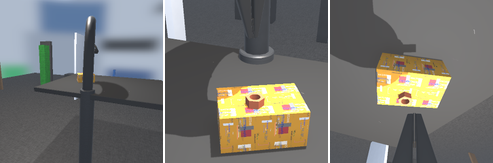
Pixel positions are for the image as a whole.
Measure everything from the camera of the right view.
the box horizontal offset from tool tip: left by 0.5 centimetres
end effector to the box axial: 8.9 centimetres
